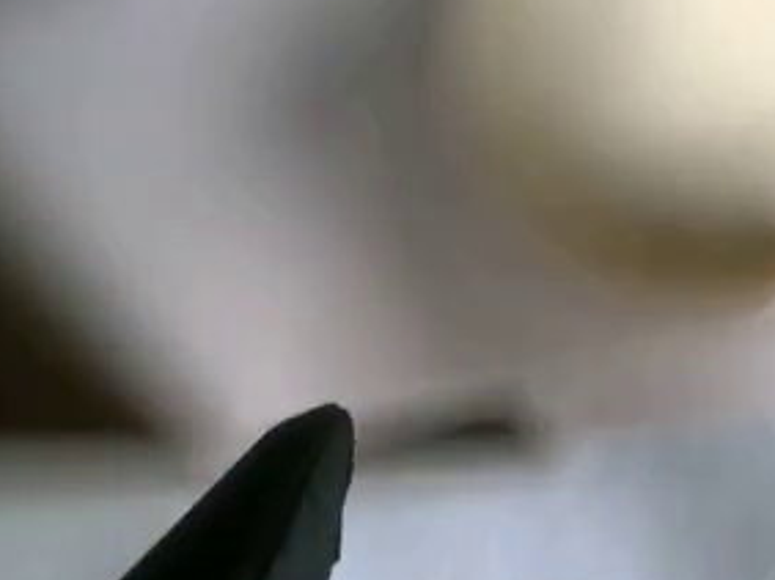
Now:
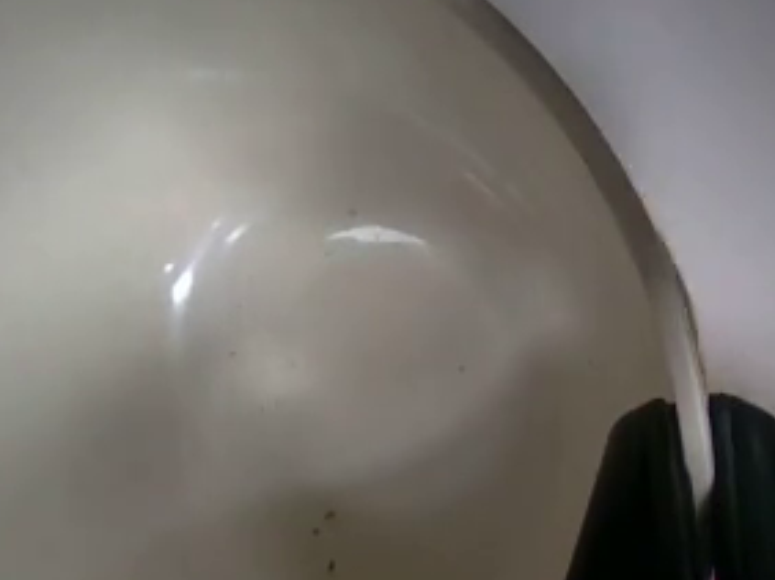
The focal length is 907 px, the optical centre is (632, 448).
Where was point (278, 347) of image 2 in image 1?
out of view
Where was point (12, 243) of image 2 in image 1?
out of view
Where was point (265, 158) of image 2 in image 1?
out of view
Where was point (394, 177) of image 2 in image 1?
out of view
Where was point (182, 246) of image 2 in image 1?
out of view
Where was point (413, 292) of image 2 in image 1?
out of view
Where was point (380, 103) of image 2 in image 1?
out of view
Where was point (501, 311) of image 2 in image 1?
out of view
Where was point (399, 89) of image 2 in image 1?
out of view
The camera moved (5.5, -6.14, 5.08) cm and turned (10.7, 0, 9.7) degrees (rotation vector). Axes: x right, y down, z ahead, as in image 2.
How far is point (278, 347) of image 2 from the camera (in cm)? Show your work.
In image 1: out of view, so can't triangulate
Depth ≈ 18.5 cm
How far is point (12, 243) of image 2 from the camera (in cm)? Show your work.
In image 1: out of view, so can't triangulate
Depth ≈ 16.5 cm
